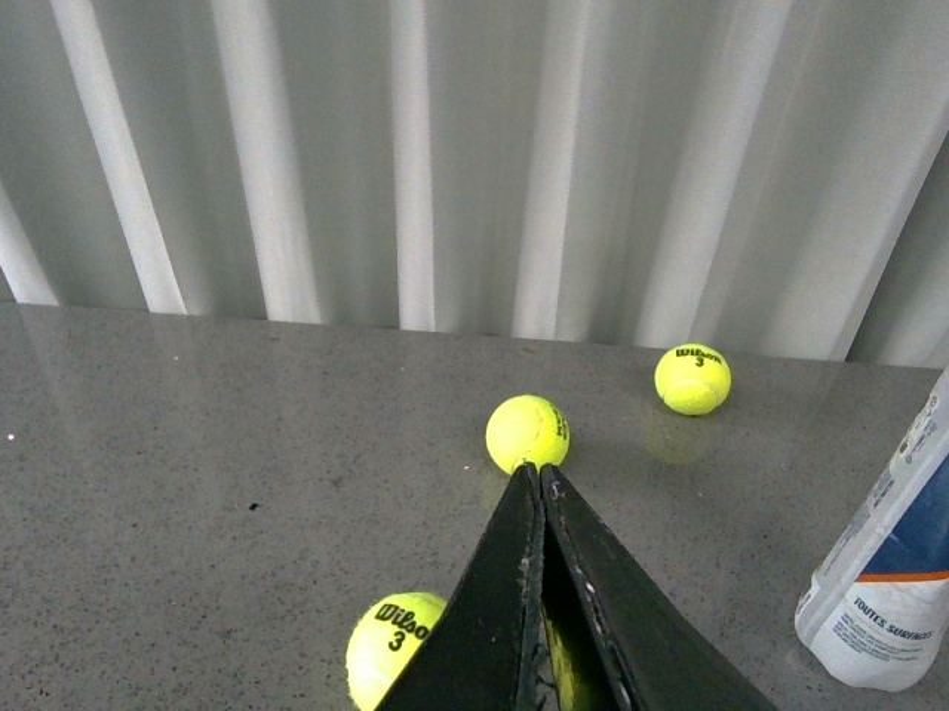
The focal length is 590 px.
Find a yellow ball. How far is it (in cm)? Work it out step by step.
Pixel: (528, 430)
Edges: (487, 439), (567, 424)
Size in pixels = √((567 − 487)² + (439 − 424)²) = 81 px
Real size ≈ 6.4 cm
Distance = focal length × real size ÷ size in pixels = 590 × 6.4 ÷ 81 = 46.6 cm
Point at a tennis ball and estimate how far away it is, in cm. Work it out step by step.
Pixel: (693, 376)
Edges: (656, 379), (730, 379)
Size in pixels = 730 − 656 = 74 px
Real size ≈ 6.7 cm
Distance = focal length × real size ÷ size in pixels = 590 × 6.7 ÷ 74 = 53.4 cm
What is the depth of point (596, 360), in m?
0.660
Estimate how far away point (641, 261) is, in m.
0.645
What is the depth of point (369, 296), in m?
0.701
